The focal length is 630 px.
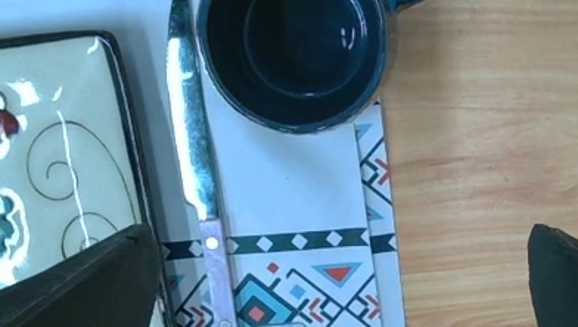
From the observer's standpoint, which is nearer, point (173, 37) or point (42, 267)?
point (173, 37)

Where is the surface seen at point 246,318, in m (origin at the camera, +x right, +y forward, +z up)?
(-0.022, 0.342, -0.083)

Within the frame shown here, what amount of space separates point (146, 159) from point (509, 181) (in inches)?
7.14

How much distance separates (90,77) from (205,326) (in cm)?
14.2

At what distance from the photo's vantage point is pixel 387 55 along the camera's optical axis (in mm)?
242

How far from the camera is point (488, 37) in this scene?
296 mm

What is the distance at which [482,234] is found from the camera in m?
0.318

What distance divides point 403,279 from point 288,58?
128 millimetres

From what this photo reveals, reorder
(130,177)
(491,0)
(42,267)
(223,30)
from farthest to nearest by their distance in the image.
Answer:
1. (42,267)
2. (130,177)
3. (491,0)
4. (223,30)

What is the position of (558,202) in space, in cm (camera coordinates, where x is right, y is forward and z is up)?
(13.6, 30.9, -2.0)

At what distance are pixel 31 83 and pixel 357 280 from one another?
7.39 inches

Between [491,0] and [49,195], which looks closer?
[491,0]

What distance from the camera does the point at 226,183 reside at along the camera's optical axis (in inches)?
12.75

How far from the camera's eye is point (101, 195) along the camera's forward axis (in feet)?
1.054

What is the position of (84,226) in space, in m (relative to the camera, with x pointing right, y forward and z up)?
(-0.102, 0.328, -0.032)

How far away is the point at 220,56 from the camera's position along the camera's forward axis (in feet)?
0.871

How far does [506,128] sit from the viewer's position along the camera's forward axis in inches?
11.99

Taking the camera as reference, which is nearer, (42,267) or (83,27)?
(83,27)

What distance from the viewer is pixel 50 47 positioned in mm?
304

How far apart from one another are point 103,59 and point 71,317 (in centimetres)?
21.7

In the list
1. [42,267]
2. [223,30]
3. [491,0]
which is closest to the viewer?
[223,30]

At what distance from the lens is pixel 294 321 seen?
339mm
